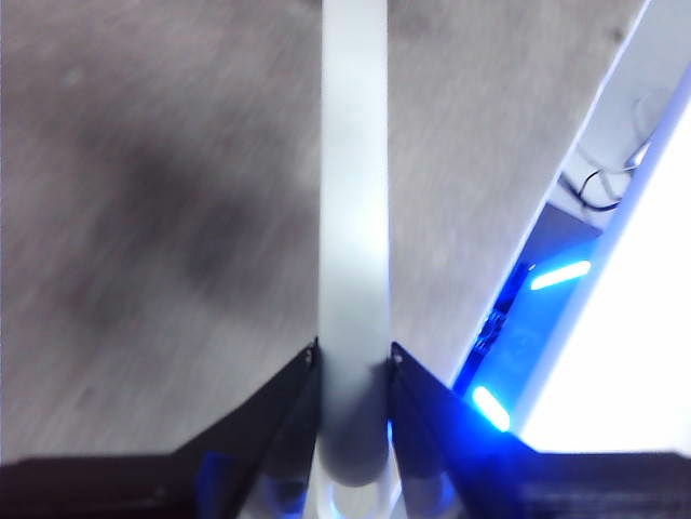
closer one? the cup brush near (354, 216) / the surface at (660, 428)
The cup brush near (354, 216).
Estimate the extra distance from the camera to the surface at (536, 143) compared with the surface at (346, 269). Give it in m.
0.14 m.
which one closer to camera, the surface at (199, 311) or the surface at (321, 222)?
The surface at (321, 222).
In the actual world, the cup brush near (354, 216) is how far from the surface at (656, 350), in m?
0.21 m.
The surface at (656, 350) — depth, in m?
0.25 m.
